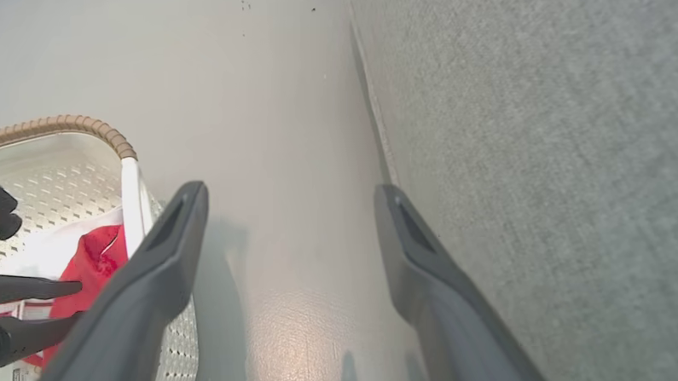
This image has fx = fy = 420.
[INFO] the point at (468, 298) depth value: 7.8 centimetres
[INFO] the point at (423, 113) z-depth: 18.9 centimetres
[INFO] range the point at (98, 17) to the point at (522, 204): 59.9 centimetres
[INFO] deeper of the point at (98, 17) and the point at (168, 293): The point at (98, 17)
